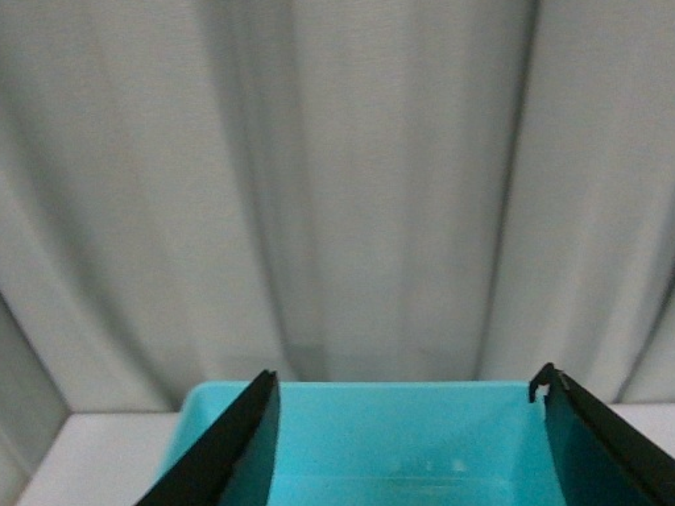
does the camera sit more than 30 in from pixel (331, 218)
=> no
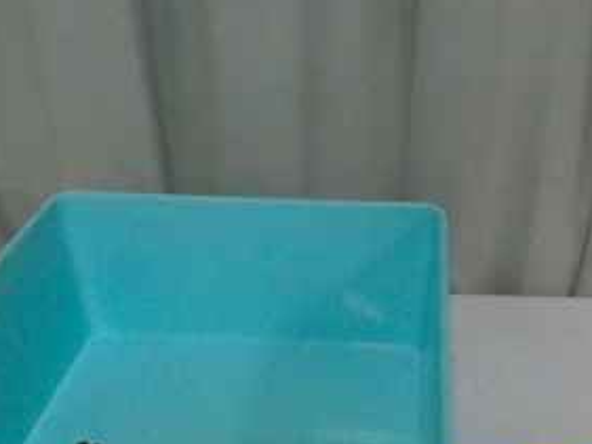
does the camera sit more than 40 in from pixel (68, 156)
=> no
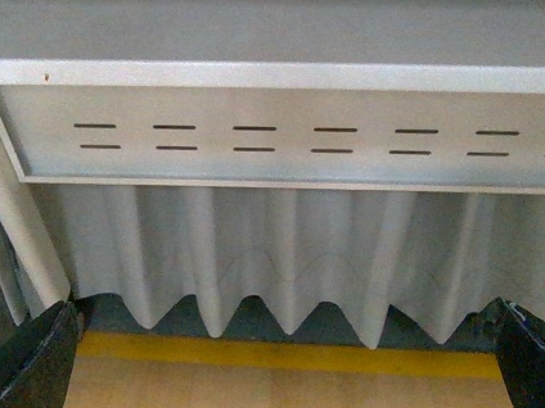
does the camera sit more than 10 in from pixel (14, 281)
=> yes
